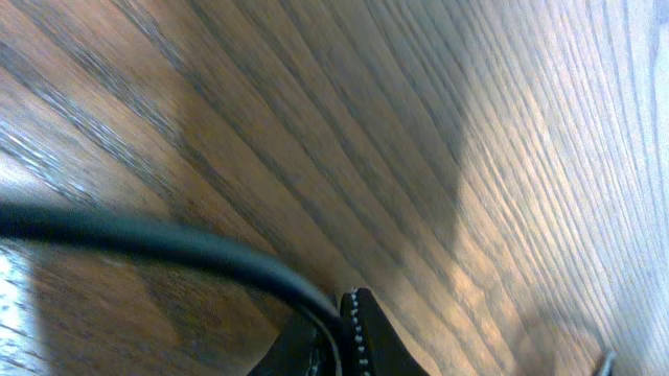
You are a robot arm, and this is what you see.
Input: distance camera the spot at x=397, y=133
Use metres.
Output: The depth is 0.104 metres.
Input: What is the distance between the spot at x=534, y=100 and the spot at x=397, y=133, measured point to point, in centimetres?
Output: 7.1 centimetres or so.
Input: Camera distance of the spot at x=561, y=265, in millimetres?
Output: It's 167 millimetres away.
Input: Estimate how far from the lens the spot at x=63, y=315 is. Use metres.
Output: The spot at x=63, y=315 sits about 0.069 metres away.
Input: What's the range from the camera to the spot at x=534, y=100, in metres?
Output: It's about 0.136 metres away.
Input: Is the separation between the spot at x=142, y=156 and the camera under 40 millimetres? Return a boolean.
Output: False
